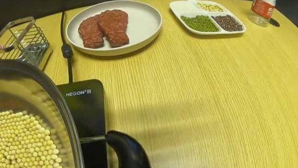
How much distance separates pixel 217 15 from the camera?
39.4cm

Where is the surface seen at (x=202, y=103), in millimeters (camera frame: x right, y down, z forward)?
(83, 31, 259)

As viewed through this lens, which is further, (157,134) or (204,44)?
(204,44)

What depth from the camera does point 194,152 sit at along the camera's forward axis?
0.697ft

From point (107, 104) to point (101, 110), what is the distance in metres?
0.066

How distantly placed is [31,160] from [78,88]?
0.389ft

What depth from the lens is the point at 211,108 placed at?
0.253 meters

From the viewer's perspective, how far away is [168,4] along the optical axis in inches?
17.55

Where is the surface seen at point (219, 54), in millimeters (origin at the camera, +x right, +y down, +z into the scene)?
(139, -65, 322)

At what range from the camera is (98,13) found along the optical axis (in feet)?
1.288

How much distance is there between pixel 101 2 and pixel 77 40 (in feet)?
0.702

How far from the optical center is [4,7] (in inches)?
13.23

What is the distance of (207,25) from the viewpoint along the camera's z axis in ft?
1.193

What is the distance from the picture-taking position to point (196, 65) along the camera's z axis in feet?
1.004

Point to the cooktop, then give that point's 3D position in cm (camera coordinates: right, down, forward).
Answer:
(84, 104), at (-7.7, 2.7, 20.0)

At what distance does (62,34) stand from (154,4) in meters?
0.264

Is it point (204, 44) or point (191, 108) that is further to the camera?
point (204, 44)

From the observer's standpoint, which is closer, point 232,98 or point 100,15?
point 232,98
